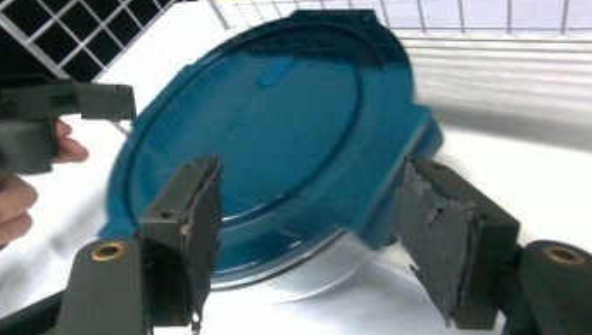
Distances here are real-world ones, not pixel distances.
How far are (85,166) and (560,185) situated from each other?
38.1cm

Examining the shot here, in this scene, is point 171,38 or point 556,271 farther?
point 171,38

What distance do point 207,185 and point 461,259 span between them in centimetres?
5.6

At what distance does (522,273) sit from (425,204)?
1.07 inches

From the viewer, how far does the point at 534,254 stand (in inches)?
2.72

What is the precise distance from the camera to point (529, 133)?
182 millimetres

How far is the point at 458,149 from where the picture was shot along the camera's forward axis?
19.2 cm

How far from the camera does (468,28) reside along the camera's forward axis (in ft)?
0.798

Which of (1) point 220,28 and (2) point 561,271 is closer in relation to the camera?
(2) point 561,271

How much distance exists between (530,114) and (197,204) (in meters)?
0.176

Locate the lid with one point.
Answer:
[252,142]

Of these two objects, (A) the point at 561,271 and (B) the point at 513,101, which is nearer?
(A) the point at 561,271

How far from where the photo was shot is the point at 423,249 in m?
0.091

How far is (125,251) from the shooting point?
0.065m

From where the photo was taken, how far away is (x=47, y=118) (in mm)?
229

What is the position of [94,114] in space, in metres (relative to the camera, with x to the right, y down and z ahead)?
(-0.136, -0.035, 0.243)

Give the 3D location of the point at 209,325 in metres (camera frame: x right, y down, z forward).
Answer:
(-0.047, 0.086, 0.202)

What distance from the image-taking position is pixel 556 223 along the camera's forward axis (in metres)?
0.154
